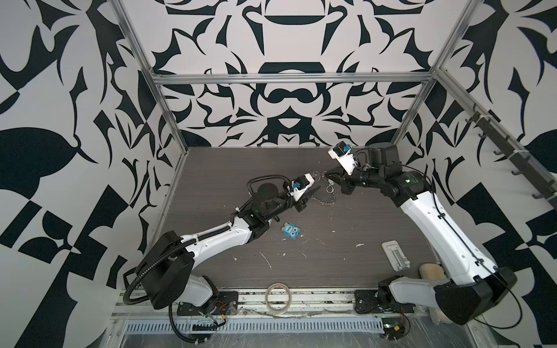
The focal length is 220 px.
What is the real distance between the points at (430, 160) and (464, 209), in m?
0.247
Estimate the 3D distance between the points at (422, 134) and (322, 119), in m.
0.472
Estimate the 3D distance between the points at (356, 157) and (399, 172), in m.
0.115
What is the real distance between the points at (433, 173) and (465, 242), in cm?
63.2
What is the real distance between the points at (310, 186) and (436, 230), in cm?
30.2
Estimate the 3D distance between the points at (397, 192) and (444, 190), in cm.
57.0
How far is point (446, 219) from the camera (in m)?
0.449
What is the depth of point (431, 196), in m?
0.477
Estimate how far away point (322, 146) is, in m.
1.273
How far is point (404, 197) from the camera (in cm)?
49.0
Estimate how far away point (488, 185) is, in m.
0.719
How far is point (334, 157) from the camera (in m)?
0.622
